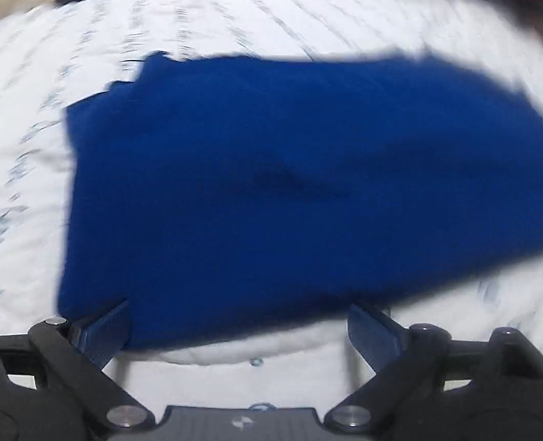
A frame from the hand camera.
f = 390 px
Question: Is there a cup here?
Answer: No, there isn't one.

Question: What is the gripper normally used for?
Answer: It is used for grasping and moving objects.

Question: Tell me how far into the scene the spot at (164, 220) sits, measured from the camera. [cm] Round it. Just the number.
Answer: 19

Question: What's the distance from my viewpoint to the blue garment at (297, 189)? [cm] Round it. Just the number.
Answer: 21

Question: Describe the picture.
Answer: A dark blue piece of fabric lies on a white patterned cloth, with a black gripper with blue-grey fingertips in the foreground.

